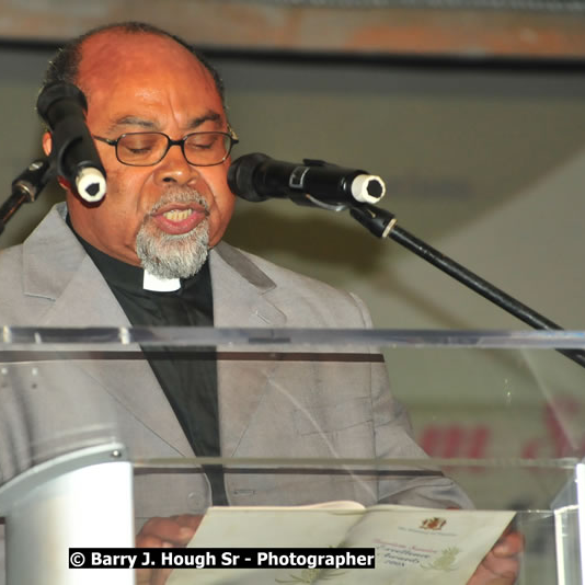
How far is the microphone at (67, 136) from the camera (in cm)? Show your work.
Edge pixels: (55, 82), (87, 203)
Physical span across the line of sight ~ 10.7 cm
Span in pixels = sqrt((87 - 55)**2 + (203 - 82)**2) = 125 px
Focal length ~ 3570 px
Distance = focal length * physical span / span in pixels = 3570 * 10.7 / 125 = 305.6 cm
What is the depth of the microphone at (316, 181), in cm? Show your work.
Edge pixels: (227, 175), (386, 189)
Physical span across the line of sight ~ 13.9 cm
Span in pixels = sqrt((386 - 227)**2 + (189 - 175)**2) = 160 px
Distance = focal length * physical span / span in pixels = 3570 * 13.9 / 160 = 310.1 cm
